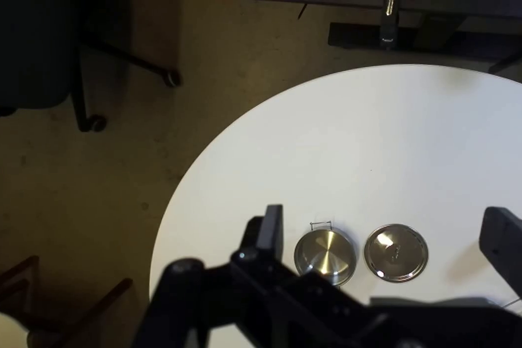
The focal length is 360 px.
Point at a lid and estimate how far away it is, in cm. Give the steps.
Pixel: (396, 250)
Edges: (364, 253), (427, 253)
Apparent size = 427 - 364 = 63 px
True size ≈ 10.0 cm
Depth = focal length * true size / apparent size = 360 * 10.0 / 63 = 57.1 cm
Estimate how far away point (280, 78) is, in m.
1.39
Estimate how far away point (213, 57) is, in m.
1.43
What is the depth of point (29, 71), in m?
1.02
